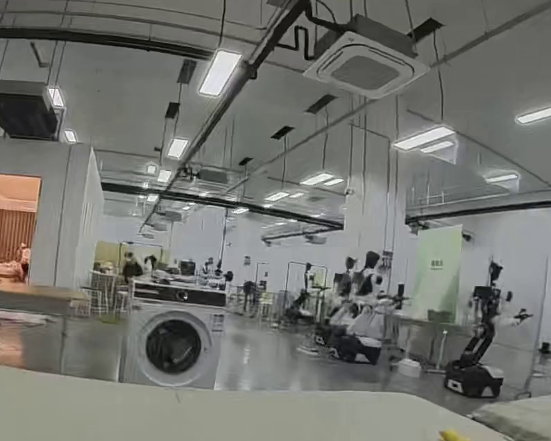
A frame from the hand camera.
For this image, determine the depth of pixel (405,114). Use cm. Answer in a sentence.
The distance from the camera to pixel (405,114) is 900 cm.

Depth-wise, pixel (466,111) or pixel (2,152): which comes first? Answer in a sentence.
Looking at pixel (466,111) and pixel (2,152), what sits nearer the lens is pixel (2,152).

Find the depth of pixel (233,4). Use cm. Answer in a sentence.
Pixel (233,4) lies at roughly 597 cm from the camera.

